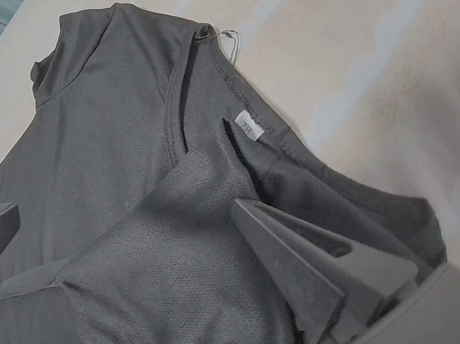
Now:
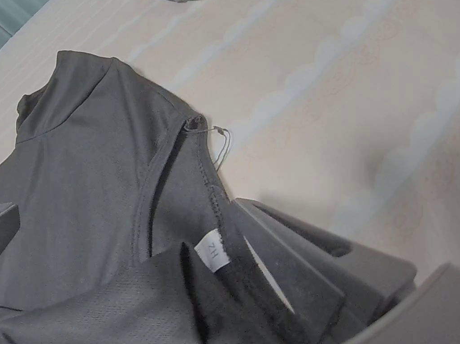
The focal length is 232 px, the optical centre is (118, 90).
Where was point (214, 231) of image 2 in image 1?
[244, 112]
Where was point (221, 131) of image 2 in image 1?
[229, 34]
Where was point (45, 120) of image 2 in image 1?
[60, 78]
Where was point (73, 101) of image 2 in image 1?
[85, 53]
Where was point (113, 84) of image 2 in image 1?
[120, 25]
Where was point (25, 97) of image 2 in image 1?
[36, 65]
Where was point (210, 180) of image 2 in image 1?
[228, 74]
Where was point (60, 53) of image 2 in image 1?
[62, 18]
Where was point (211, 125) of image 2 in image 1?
[219, 32]
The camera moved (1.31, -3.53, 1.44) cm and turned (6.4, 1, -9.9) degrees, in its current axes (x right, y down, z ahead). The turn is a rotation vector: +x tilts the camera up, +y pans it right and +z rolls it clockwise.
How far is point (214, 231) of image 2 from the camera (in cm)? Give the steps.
Match in image 1: (244, 112)
Lens distortion: too large to triangulate
Depth by eye ~ 10.8 cm
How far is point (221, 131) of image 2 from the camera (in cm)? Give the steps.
Match in image 1: (229, 34)
Lens distortion: too large to triangulate
Depth by eye ~ 14.4 cm
